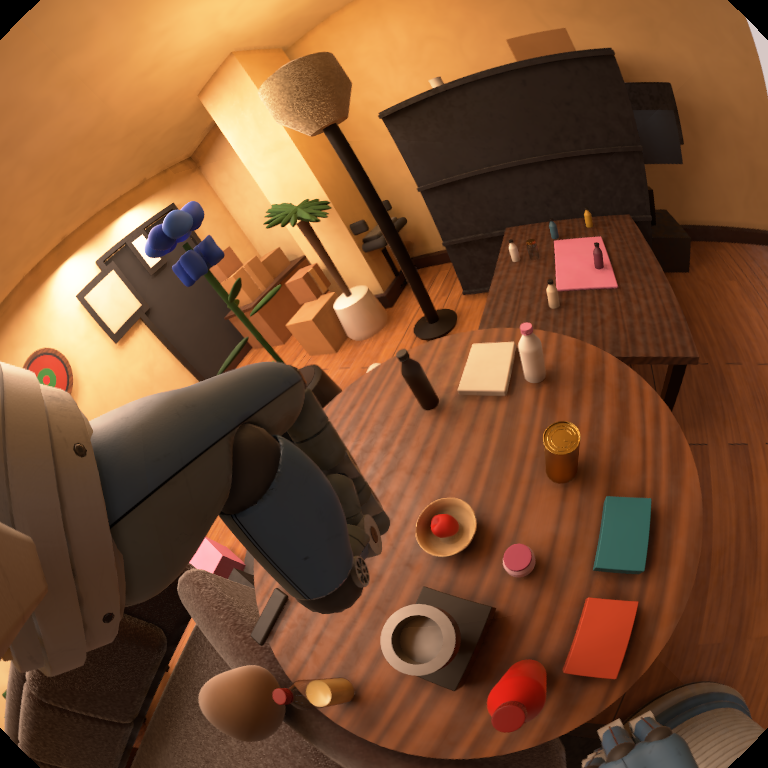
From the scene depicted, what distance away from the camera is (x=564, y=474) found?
487mm

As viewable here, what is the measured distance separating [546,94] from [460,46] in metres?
1.117

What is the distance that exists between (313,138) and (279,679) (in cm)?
332.6

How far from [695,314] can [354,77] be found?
3350 millimetres

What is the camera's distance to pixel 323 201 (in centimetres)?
218.0

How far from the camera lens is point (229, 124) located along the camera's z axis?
1.889 m

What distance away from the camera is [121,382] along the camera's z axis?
2747 mm

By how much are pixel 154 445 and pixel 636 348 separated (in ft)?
4.037

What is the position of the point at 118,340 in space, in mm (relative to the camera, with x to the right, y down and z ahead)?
(-3073, -503, 2647)

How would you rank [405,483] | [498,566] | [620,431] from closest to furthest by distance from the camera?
1. [498,566]
2. [620,431]
3. [405,483]

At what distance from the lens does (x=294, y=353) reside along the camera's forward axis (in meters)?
3.337

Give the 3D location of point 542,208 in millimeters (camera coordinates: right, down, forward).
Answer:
(1069, -1184, 1674)

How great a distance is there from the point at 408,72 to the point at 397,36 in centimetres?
38.8

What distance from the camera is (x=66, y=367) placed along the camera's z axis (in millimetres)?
2106

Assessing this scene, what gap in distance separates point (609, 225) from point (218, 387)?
7.118 feet

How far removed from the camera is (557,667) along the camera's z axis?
0.288m

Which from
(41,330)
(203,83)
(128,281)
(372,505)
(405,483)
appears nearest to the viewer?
(372,505)

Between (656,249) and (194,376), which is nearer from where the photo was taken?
(656,249)

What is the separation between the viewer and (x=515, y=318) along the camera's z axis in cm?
124.1

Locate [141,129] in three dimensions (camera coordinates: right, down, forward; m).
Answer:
(-2.212, -2.321, 1.505)

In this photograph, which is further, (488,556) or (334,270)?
(334,270)

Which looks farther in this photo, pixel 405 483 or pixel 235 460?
pixel 405 483

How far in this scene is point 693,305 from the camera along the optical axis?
1287 millimetres
